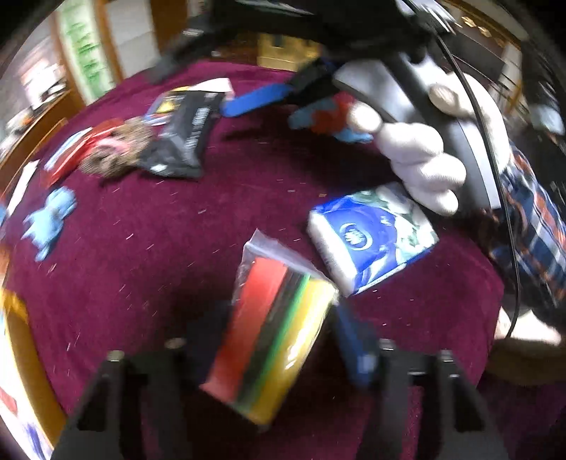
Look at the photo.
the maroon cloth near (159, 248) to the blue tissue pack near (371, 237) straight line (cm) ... 13
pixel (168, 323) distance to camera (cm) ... 11
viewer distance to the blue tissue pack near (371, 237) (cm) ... 12
